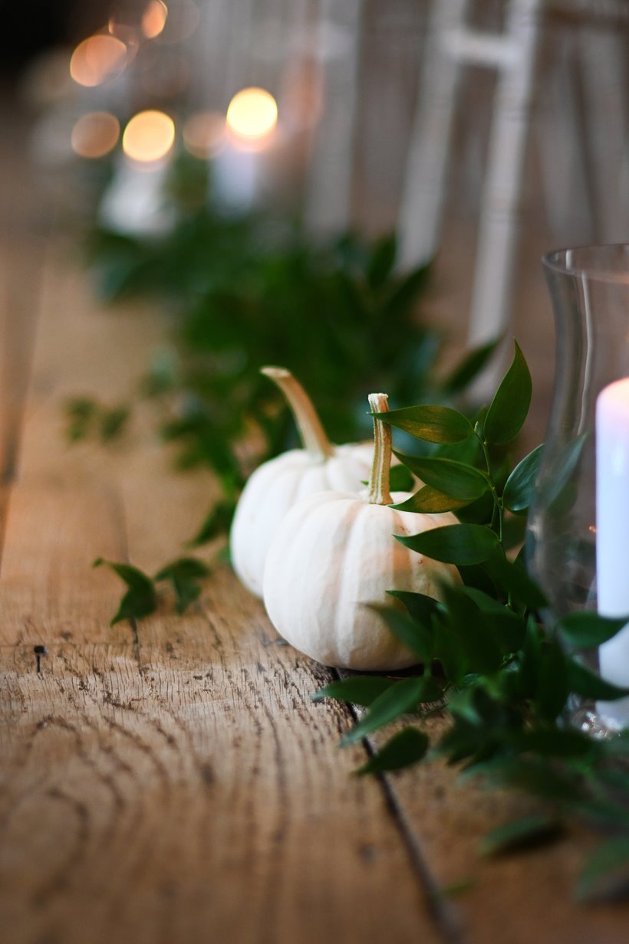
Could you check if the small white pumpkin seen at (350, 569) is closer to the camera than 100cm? Yes
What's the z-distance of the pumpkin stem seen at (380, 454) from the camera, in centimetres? 56.1
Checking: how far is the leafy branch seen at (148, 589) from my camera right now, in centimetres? 63.9
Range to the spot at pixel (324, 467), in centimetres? 63.0
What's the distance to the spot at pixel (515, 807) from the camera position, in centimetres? 48.7
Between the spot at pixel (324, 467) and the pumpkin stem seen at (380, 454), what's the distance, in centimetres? 7.1
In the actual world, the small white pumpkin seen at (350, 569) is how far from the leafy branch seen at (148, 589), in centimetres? 12.3
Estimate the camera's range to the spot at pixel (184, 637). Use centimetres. 60.9
